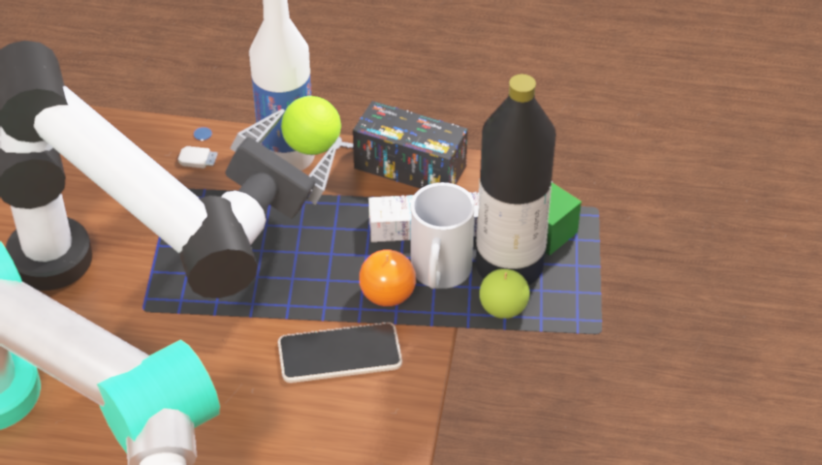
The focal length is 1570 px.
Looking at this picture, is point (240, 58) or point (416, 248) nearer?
point (416, 248)

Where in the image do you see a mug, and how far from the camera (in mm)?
(439,245), 1928 mm

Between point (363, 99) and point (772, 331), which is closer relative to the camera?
point (772, 331)

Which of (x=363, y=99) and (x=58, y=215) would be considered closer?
(x=58, y=215)

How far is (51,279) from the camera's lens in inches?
78.07

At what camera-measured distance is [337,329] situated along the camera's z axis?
6.392ft

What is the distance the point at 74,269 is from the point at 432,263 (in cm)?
45.9

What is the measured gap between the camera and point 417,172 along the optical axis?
2.10 m

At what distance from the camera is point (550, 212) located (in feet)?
6.61

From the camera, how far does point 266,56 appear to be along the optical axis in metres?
2.00

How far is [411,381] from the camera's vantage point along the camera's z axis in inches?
74.98

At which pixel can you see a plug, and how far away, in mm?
[197, 157], 2154 mm

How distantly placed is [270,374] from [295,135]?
306mm

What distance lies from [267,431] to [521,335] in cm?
116.7

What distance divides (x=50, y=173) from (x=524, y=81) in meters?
0.57

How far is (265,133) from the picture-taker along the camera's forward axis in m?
1.96

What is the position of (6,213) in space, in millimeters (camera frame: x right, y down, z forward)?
(-539, -25, 2094)

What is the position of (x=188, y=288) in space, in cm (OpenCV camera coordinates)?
(-28.3, 7.1, 200.3)

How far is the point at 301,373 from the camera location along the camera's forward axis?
1.90 m
